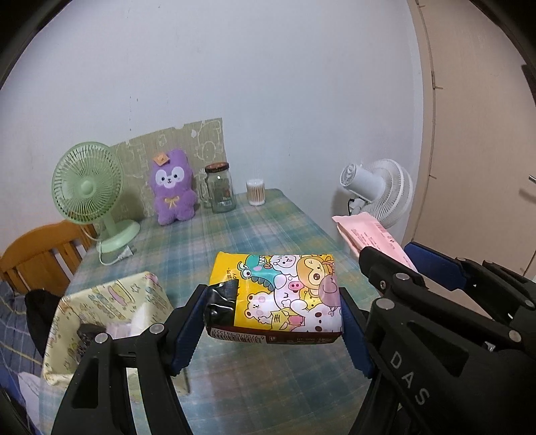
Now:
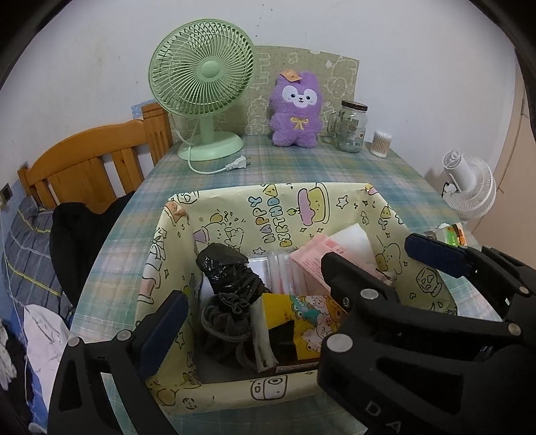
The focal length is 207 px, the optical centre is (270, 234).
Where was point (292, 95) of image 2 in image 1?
[162, 179]
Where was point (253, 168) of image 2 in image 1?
[136, 254]
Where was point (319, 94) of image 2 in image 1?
[186, 168]
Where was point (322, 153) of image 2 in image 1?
[195, 223]
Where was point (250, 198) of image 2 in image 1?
[89, 296]
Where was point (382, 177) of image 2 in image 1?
[243, 231]
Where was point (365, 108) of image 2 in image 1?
[226, 166]
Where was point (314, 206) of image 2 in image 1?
[120, 295]
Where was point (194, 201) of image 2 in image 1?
[69, 300]
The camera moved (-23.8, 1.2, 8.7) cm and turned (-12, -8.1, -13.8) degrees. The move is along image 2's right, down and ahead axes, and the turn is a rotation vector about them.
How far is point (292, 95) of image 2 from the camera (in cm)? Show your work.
In image 1: (162, 179)
Lens distortion: too large to triangulate
Depth by eye ≈ 43.1 cm
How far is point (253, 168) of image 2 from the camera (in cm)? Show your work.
In image 1: (136, 254)
Lens distortion: too large to triangulate
Depth by eye ≈ 40.6 cm
